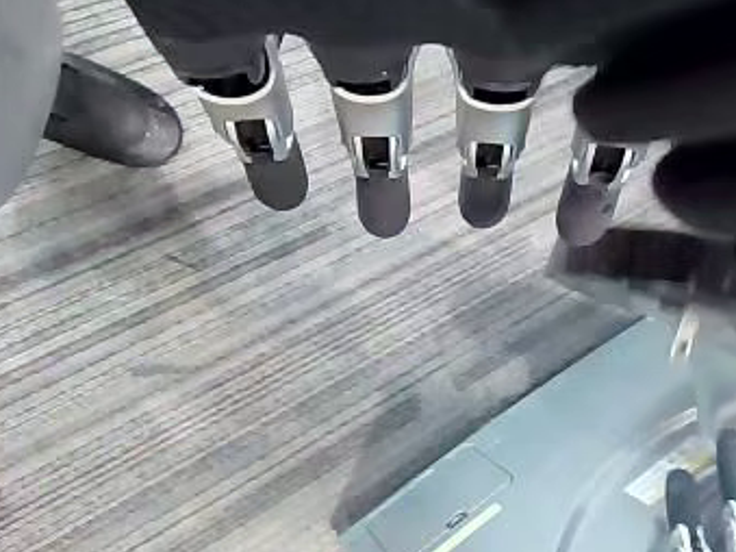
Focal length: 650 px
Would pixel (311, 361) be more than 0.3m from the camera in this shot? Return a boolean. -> true
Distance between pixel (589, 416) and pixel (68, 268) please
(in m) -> around 0.450m
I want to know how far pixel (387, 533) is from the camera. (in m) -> around 0.619m
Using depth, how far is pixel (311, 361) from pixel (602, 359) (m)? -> around 0.286m
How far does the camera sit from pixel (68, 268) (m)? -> around 0.570m
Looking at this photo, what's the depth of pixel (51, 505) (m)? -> around 0.607m
